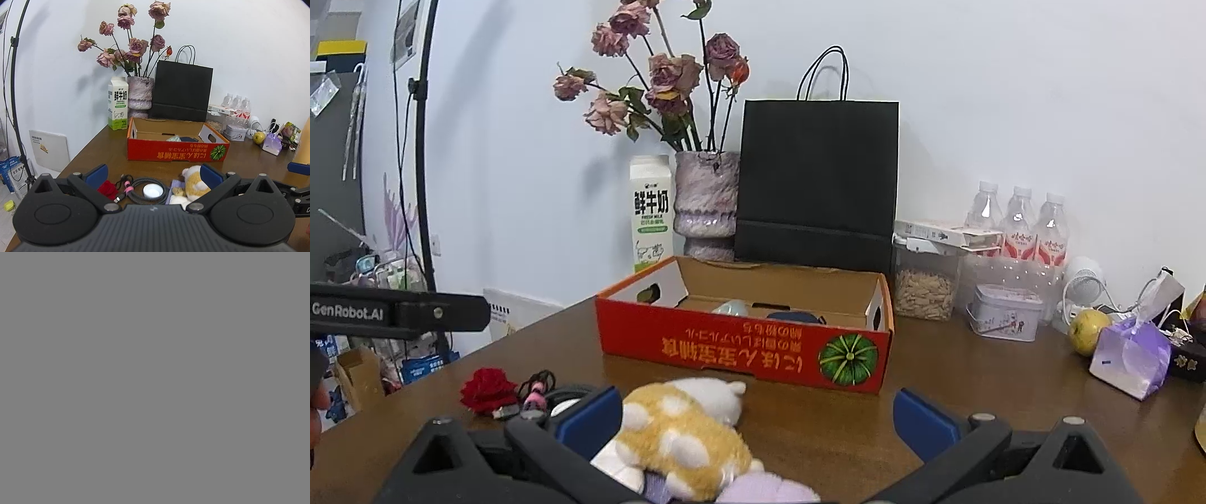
Prompt: Determine the additional camera distance of the spot at pixel (60,153) over the spot at pixel (114,67). Measure in cm. Number only.
Response: 33.4

Prompt: Which of these is closer to the viewer: the red box at (178,153) or the spot at pixel (80,120)?
Response: red box at (178,153)

Prompt: I'm trying to figure out how much farther back the spot at pixel (99,121) is than the spot at pixel (202,160). Any idea, in cm? Number only.
Response: 36.2

Prompt: Is the distance from the camera to the spot at pixel (130,191) smaller than the distance from the camera to the spot at pixel (220,118)?
Response: yes

Prompt: How far are the spot at pixel (99,121) and the red box at (178,153) from each other, in cm? Number only.
Response: 55.6

